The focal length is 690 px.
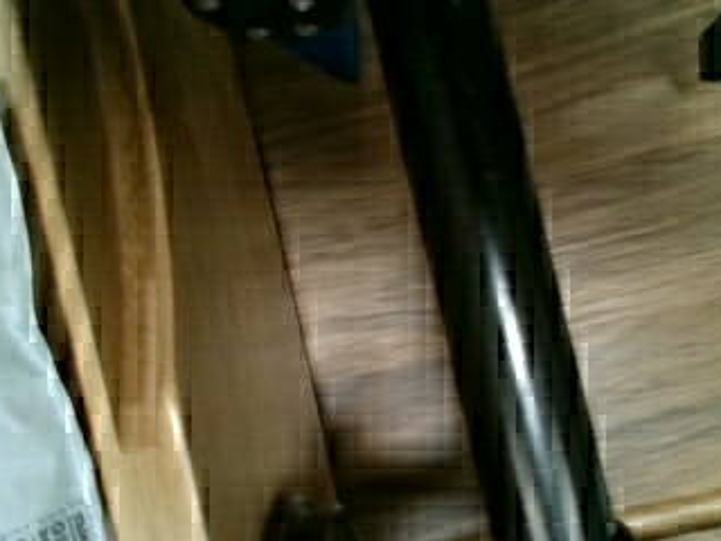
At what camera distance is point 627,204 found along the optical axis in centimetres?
18.3

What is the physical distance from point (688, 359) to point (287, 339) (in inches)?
4.18

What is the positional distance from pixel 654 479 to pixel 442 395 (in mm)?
60

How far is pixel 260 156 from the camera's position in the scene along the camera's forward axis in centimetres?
19.3

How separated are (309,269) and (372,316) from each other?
0.072ft

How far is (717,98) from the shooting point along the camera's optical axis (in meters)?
0.181

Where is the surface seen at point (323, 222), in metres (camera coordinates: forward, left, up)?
(0.192, 0.010, 0.013)

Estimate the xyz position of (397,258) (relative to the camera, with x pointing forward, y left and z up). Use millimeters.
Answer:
(190, -10, 3)

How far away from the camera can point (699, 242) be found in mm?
182

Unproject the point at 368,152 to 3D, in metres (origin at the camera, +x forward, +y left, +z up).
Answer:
(0.191, -0.002, 0.033)

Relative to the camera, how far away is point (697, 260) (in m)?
0.182

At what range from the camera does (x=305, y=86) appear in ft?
0.630

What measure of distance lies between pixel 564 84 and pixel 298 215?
0.080m

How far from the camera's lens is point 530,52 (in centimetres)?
18.6

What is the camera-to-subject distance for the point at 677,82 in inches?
7.15

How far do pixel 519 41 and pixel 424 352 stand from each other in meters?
0.088

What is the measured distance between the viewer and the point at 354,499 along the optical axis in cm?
19.2

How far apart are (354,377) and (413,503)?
0.038m
